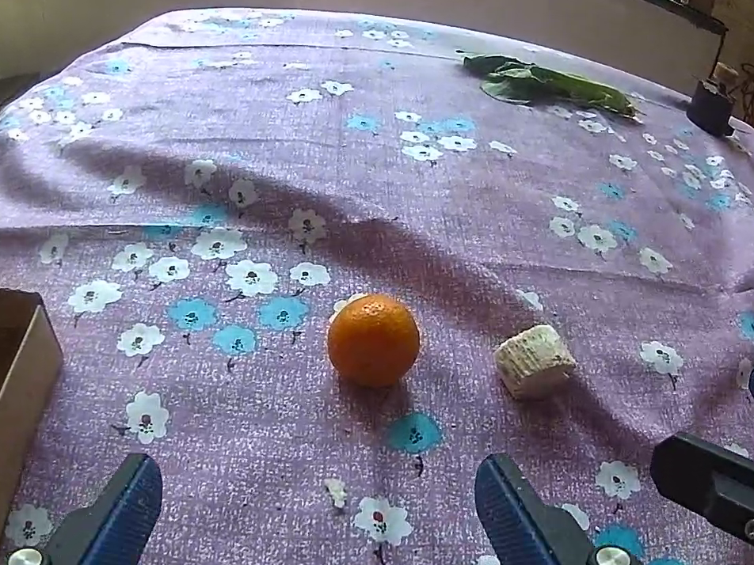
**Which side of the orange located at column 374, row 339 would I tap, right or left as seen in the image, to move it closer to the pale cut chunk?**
left

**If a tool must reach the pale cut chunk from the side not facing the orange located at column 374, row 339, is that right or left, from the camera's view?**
right

